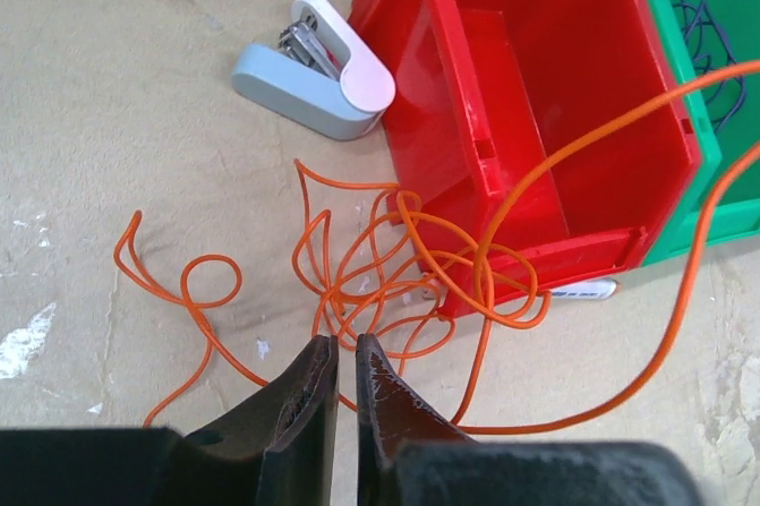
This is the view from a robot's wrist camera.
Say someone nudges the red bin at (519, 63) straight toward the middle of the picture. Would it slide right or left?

Left

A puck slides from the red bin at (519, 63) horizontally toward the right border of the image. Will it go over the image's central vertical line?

No

